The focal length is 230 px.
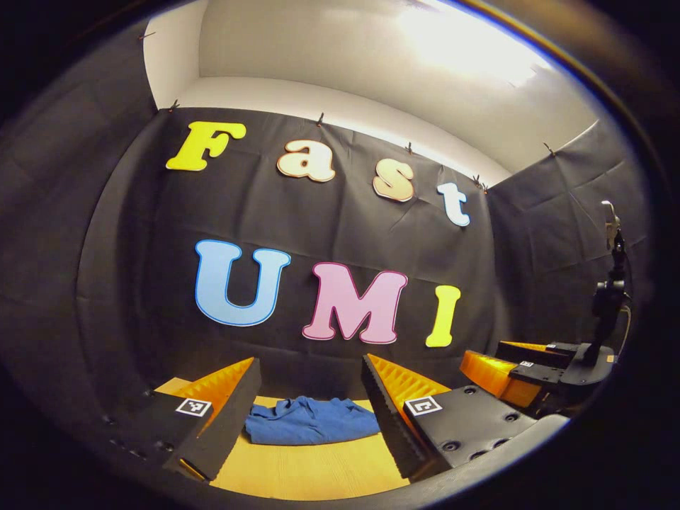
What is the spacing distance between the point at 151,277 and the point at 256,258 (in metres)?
0.354

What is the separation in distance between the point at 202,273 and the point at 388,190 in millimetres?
646

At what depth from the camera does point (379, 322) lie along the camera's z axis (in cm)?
64.4

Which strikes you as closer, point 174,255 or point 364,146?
point 174,255

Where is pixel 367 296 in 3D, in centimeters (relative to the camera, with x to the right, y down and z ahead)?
(8.4, 13.6, 64.9)

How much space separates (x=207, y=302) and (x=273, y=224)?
31.0 cm

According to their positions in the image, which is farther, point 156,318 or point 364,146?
point 364,146

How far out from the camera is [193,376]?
1.570 ft

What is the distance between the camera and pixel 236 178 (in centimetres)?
60.1

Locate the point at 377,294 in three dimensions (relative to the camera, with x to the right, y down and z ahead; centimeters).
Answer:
(11.4, 13.0, 65.4)

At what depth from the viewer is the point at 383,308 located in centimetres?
65.4

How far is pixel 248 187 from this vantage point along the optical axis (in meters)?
0.602

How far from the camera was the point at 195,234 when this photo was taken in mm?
551

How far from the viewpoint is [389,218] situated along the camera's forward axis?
715 mm

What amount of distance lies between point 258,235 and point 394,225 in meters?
0.420

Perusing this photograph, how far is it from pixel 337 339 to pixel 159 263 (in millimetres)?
592

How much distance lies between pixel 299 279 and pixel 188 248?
338mm

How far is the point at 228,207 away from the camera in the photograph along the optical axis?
0.582 m

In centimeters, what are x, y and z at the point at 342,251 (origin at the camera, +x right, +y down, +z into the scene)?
(0.8, -1.3, 65.8)

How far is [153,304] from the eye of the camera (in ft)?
1.627
